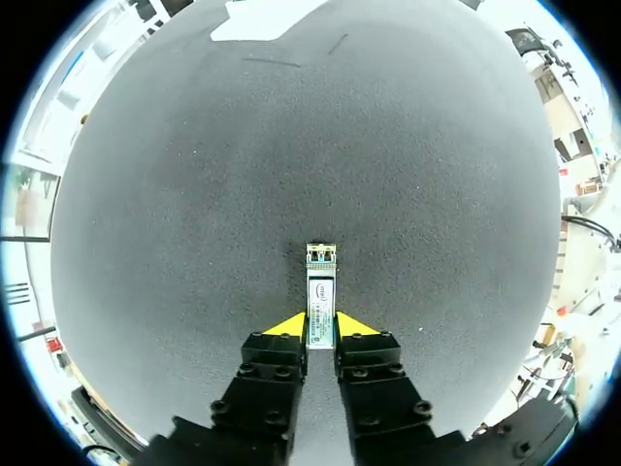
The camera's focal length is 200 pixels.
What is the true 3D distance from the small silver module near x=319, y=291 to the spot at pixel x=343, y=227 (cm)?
3.4 centimetres
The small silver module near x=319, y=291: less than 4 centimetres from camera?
no
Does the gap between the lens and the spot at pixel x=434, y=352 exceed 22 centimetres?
no
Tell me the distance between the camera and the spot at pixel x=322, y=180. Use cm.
10.3 centimetres
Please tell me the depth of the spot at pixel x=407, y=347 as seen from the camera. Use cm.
9.9 centimetres
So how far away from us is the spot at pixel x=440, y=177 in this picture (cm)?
10.5 centimetres
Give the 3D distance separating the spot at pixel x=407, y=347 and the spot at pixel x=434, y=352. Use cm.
2.3 centimetres
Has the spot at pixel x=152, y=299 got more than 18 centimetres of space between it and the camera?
no
